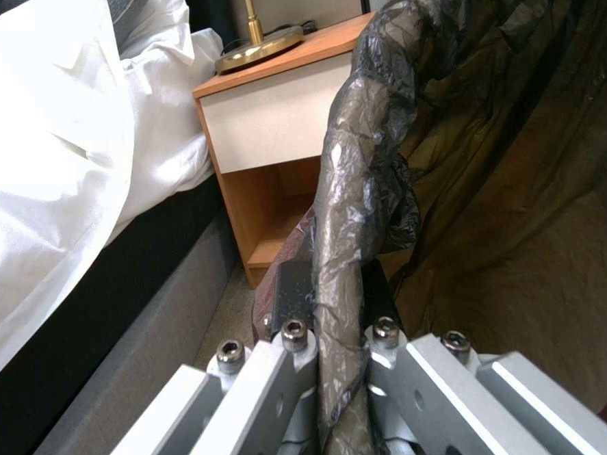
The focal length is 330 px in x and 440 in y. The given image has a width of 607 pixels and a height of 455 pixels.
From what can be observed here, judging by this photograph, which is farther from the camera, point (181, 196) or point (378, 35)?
point (181, 196)

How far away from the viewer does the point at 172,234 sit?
2.541 feet

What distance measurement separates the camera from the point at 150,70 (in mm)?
673

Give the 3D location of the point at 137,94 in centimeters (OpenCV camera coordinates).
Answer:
(-32.1, -19.2, 63.4)

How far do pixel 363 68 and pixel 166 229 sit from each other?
70.6 cm

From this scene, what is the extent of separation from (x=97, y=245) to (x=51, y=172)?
9.6 centimetres

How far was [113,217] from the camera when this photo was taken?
492mm

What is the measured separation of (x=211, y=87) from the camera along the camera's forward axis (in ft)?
2.378

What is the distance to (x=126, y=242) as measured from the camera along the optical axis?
25.34 inches

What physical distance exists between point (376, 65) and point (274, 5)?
884 mm

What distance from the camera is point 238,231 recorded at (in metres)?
0.878

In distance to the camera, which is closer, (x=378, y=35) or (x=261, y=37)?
(x=378, y=35)

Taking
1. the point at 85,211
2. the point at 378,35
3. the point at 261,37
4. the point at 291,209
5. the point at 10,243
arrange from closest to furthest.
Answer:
the point at 378,35 < the point at 10,243 < the point at 85,211 < the point at 261,37 < the point at 291,209

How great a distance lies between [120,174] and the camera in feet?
1.630

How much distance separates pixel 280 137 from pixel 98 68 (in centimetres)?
36.2

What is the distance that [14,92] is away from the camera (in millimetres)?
414

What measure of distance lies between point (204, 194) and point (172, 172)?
6.41 inches

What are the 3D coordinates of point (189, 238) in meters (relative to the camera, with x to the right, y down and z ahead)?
(-0.289, 0.021, 0.841)

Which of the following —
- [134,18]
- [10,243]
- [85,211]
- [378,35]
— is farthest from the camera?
[134,18]

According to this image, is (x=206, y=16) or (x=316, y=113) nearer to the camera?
(x=316, y=113)

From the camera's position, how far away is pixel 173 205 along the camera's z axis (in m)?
0.768

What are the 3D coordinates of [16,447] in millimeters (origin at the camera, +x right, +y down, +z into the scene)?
(-430, 247, 488)

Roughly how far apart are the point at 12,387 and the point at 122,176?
275 mm
